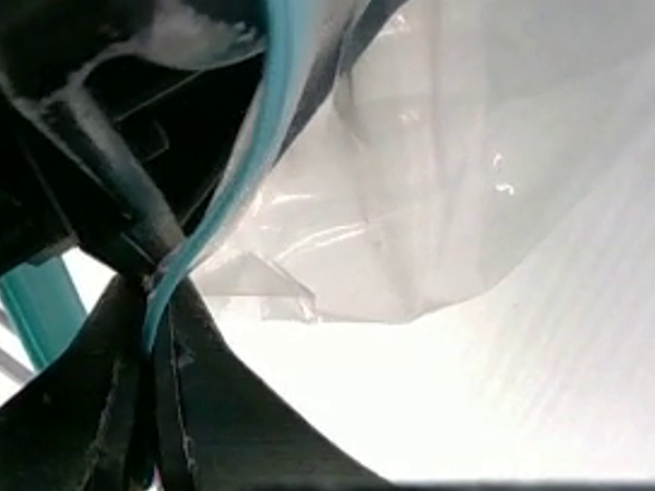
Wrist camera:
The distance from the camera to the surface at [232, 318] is 0.28 m.
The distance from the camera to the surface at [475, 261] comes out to 0.24 m.
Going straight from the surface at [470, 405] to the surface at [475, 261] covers 0.04 m.
